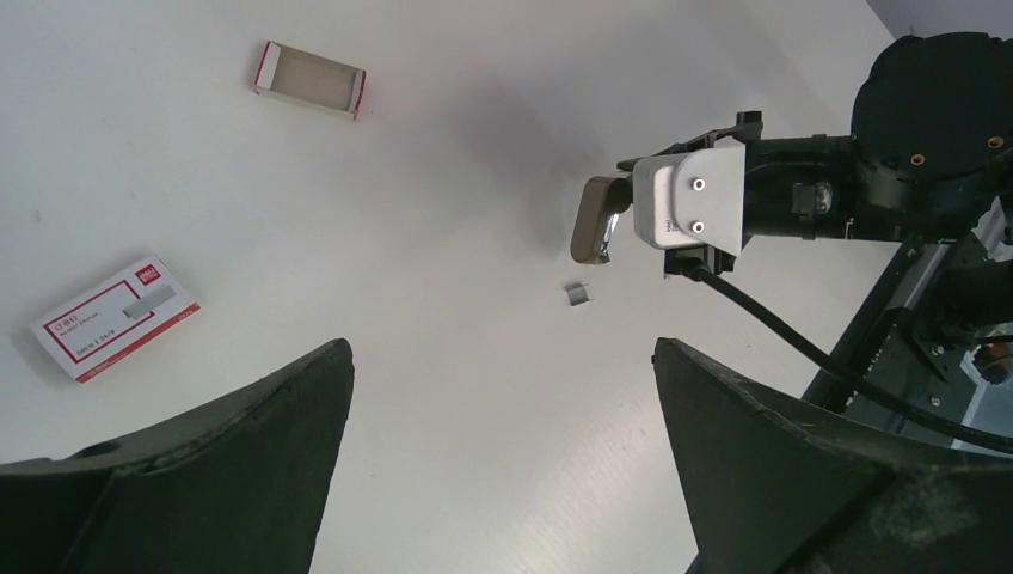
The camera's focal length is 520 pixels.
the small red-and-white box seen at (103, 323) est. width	4.1 cm
